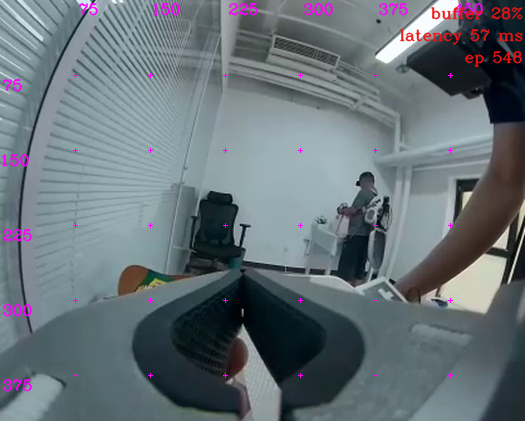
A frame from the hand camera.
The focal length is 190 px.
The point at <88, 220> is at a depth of 0.40 m.
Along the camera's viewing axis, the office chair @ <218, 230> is 2.40 m out.
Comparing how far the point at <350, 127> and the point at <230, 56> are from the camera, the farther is the point at <350, 127>.
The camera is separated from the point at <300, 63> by 2.03 m.
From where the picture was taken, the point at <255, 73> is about 2.16 m away.
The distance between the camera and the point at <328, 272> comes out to 2.45 m.
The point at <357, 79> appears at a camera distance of 2.30 m.
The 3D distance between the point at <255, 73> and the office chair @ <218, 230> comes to 2.18 m.
